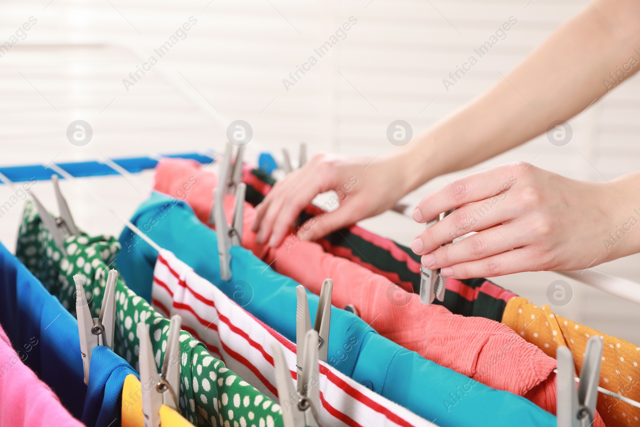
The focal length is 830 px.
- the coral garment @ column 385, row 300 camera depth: 0.706 m
